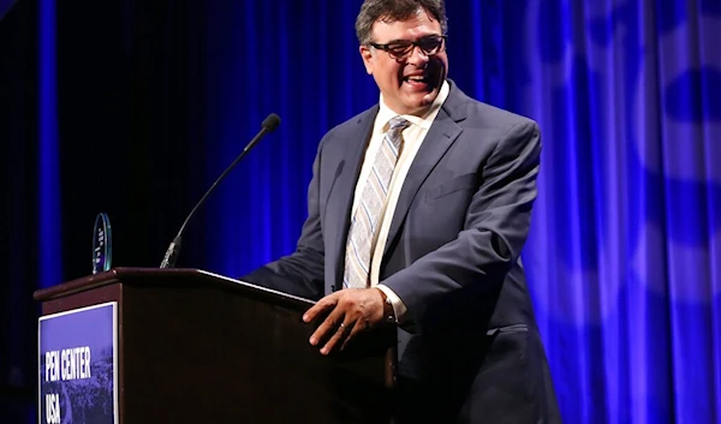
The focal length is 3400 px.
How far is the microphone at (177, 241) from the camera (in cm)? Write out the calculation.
Opposite edges: (275, 113), (160, 268)
Physical size across the view: about 34.3 cm
Size in pixels = sqrt((275 - 160)^2 + (268 - 113)^2) = 193 px
Depth = focal length * physical size / size in pixels = 3400 * 34.3 / 193 = 604.2 cm
